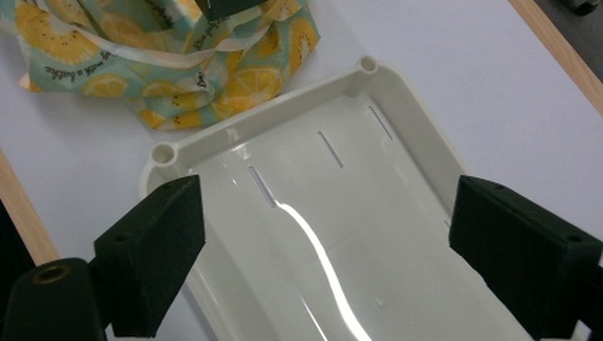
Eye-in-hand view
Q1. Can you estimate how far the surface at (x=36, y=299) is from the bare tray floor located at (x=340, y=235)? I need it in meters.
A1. approx 0.195 meters

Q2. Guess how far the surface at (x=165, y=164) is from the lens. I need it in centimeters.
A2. Around 18.2 centimeters.

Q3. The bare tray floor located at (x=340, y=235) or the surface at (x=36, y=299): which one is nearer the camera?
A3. The surface at (x=36, y=299).

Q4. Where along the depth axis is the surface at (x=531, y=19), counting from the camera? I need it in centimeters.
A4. Around 36.8 centimeters.

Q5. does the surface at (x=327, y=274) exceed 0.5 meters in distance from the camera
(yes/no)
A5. no

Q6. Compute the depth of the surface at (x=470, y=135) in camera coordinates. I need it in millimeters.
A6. 288 millimeters or so.

